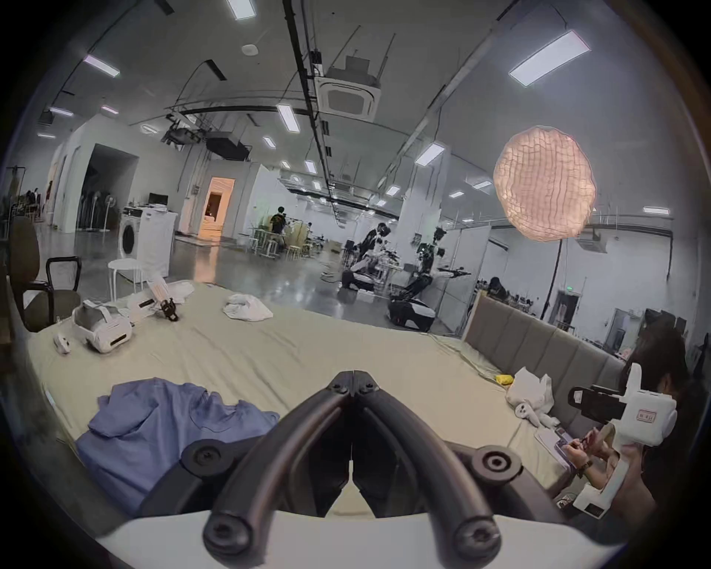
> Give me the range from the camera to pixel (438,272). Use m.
Roughly 2.818 m
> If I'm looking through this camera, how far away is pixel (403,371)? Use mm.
Roughly 806 mm
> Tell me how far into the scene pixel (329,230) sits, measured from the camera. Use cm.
Roughly 728.3 cm
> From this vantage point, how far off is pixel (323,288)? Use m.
Roughly 4.092 m
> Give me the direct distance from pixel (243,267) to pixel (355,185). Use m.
Roughly 5.755 m
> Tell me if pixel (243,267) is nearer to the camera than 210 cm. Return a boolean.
False
